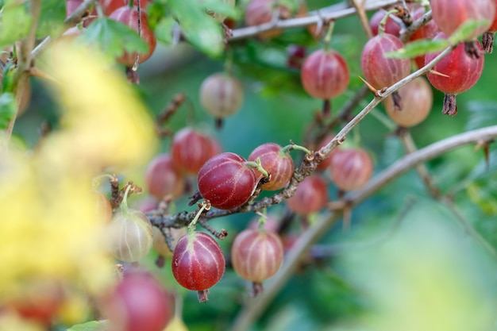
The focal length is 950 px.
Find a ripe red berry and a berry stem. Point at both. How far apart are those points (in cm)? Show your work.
Ripe red berry: pixel (455, 74), depth ≈ 31.0 cm
Berry stem: pixel (125, 201), depth ≈ 31.2 cm
Difference in the image plane ≈ 11.5 cm
Depth difference = 31.2 - 31.0 = 0.2 cm
Distance = √(difference in the image plane² + depth difference²) = √(11.5² + 0.2²) = 11.5 cm
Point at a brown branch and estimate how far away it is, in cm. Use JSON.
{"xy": [304, 165], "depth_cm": 30.8}
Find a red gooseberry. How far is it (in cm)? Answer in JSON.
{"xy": [198, 263], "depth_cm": 30.1}
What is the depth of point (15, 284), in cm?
23.4
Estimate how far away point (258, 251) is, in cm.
34.7
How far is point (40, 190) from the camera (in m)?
0.236
